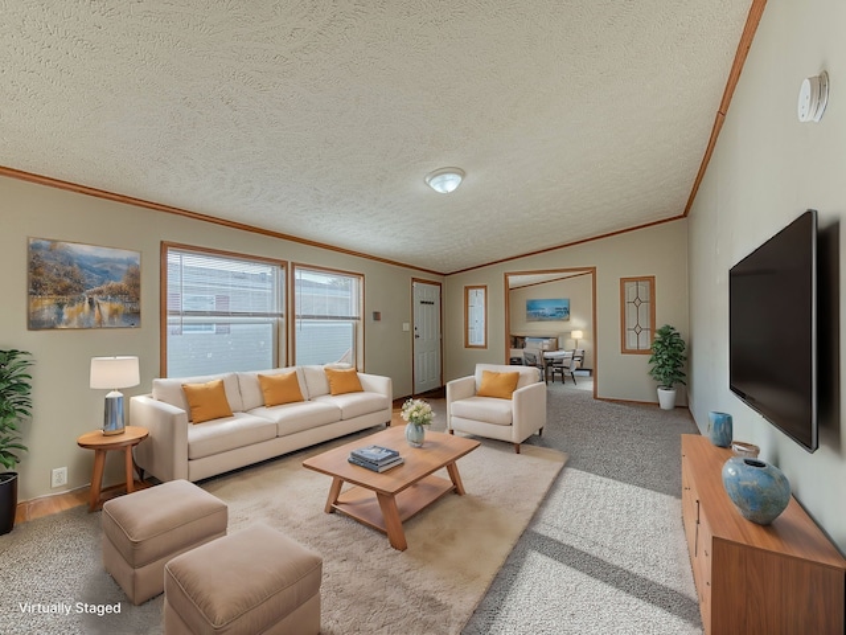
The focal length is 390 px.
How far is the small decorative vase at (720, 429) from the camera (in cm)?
228.1
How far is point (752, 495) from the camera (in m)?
1.374
